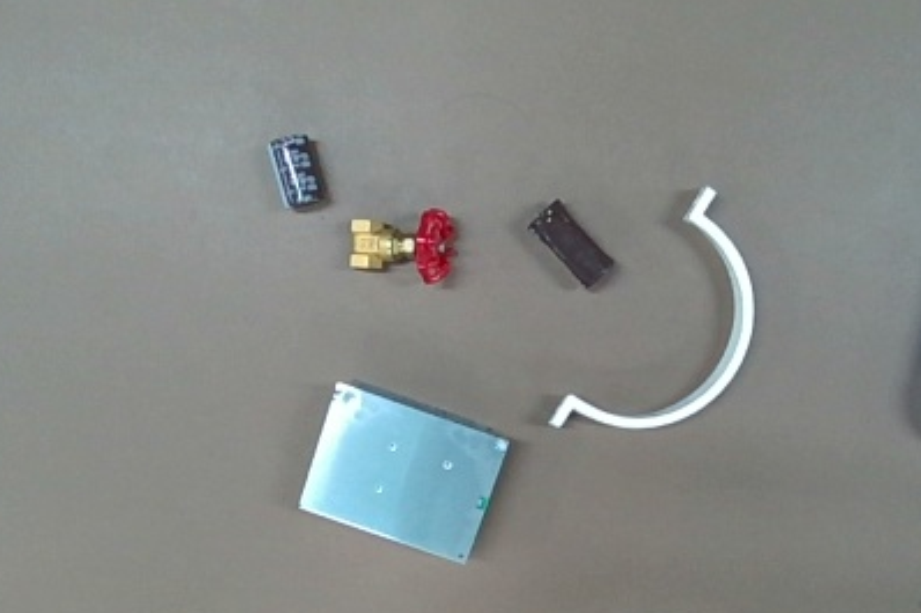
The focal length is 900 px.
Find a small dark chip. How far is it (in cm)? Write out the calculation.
Position in the image: (556, 227)
Opposite edges: (541, 211), (604, 277)
Span in pixels = √((604 - 541)² + (277 - 211)²) = 91 px
True span ≈ 6.3 cm
Depth = focal length · true span / span in pixels = 900 · 6.3 / 91 = 62.3 cm
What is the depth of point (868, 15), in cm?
61.2
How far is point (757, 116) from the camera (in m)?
0.63
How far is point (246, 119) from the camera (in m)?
0.65
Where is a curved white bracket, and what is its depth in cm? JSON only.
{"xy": [741, 329], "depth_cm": 63.0}
